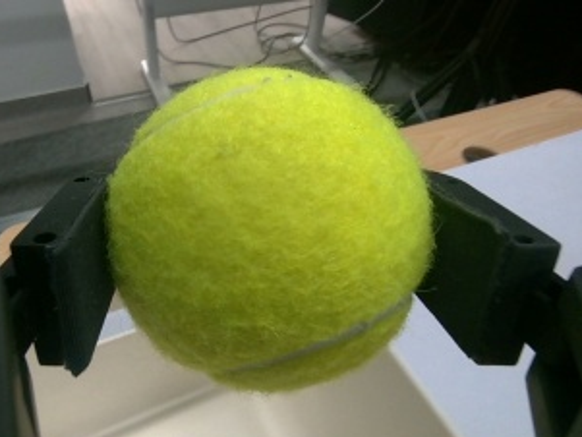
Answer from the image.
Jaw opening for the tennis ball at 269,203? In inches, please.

2.2 inches

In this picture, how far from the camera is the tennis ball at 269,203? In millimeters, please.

57 millimeters

